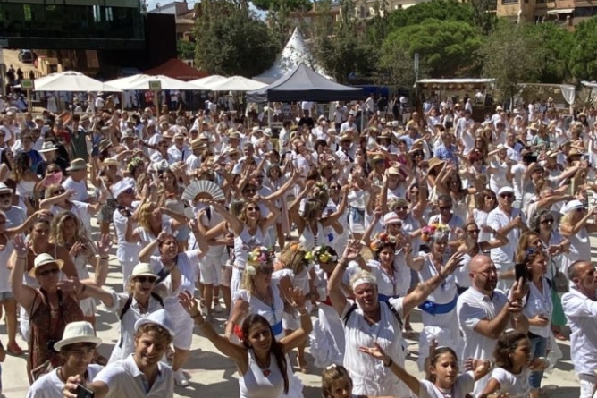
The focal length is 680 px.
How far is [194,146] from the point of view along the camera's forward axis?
38.4ft

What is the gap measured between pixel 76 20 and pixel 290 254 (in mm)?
36788

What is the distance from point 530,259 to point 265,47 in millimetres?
37258

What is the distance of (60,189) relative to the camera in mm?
7164

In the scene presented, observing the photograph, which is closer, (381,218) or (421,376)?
(421,376)

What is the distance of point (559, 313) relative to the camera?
21.3ft

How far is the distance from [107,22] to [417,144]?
3044 centimetres

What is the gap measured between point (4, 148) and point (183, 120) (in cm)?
781

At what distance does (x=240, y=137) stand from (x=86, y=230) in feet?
26.9

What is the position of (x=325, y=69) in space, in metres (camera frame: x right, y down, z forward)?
(1.65, -7.85, 41.04)

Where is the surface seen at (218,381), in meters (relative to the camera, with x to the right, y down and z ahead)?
(-0.74, 1.70, 6.32)

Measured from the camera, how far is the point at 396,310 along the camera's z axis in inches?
186

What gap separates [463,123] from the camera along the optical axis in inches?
710

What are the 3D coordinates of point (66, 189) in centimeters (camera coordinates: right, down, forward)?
(-264, -11, 779)

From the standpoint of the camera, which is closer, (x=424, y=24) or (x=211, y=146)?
(x=211, y=146)

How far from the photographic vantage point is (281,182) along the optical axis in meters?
10.3

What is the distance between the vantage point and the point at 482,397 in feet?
13.4

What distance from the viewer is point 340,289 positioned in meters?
4.90

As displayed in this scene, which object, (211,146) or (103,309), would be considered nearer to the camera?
(103,309)

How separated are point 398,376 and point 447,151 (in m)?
10.0

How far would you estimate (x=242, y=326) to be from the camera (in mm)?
4028

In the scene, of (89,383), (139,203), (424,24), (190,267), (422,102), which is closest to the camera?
(89,383)

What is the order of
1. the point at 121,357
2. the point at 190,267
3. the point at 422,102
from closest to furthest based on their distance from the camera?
1. the point at 121,357
2. the point at 190,267
3. the point at 422,102
